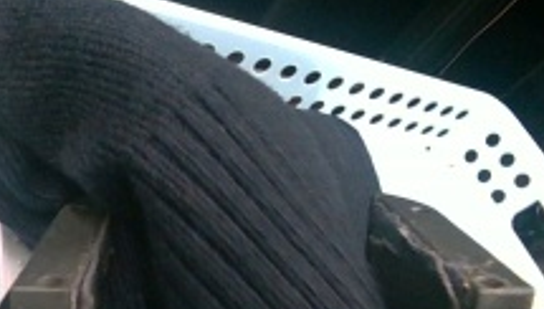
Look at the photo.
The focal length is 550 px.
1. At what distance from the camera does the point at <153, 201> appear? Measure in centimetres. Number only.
8.1
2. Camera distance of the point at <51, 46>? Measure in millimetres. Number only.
94
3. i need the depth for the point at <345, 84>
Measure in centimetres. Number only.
28.1
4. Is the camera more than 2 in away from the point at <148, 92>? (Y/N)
Y
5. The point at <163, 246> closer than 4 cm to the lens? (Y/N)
N
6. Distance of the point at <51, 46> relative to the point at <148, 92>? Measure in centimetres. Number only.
2.1
